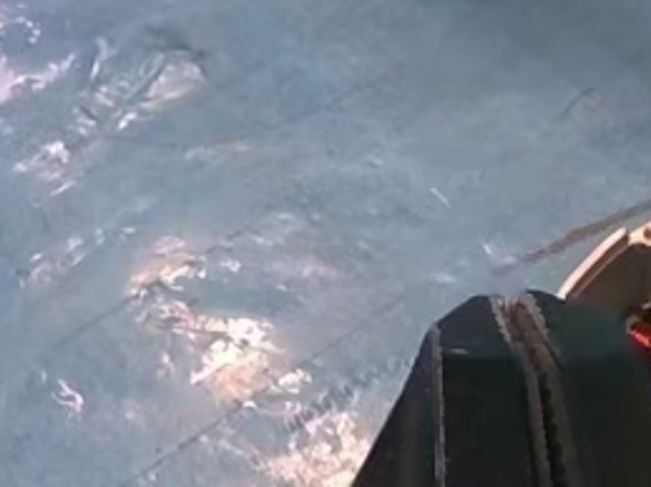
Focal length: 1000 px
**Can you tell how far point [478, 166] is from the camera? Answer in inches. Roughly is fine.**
8 inches

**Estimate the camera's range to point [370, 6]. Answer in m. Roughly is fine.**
0.22 meters

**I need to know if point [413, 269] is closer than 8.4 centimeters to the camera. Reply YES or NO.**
NO

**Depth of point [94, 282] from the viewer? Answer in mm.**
193 millimeters

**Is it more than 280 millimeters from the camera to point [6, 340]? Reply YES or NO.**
NO

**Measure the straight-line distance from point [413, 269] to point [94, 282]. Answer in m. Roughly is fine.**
0.06 meters

